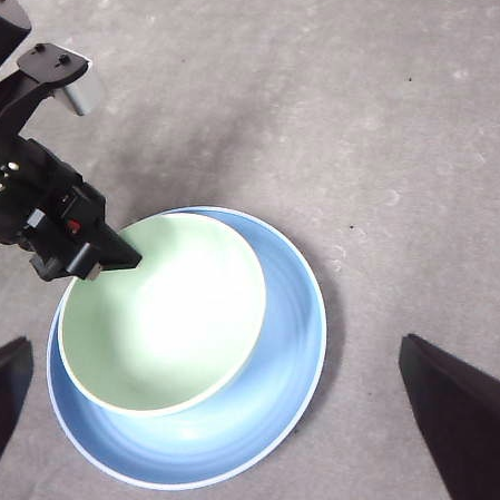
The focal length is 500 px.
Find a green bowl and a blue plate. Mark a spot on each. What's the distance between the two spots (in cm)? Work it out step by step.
Green bowl: pixel (156, 335), depth ~ 36.1 cm
Blue plate: pixel (198, 447), depth ~ 32.9 cm
Offset across the image ~ 7.3 cm
Depth offset = 36.1 - 32.9 = 3.2 cm
Straight-line distance = sqrt(offset across the image**2 + depth offset**2) = sqrt(7.3**2 + 3.2**2) = 8.0 cm
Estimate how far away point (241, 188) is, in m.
0.432
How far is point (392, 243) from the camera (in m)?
0.376
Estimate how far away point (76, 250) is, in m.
0.307
